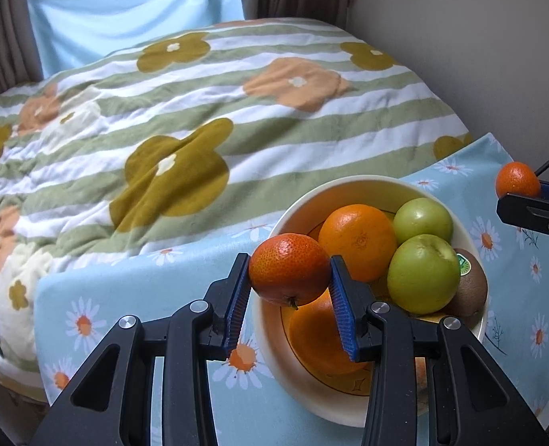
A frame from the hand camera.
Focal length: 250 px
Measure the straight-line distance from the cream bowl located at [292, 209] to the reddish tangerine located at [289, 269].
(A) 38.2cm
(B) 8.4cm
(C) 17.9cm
B

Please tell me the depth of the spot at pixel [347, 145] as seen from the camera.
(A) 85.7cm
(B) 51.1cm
B

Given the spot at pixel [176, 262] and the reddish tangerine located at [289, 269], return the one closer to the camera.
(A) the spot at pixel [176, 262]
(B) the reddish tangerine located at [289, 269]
B

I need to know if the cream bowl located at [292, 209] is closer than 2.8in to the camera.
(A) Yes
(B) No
B

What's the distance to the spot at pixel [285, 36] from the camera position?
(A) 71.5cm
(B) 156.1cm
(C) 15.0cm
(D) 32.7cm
A

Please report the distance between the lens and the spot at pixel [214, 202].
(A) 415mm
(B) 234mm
A

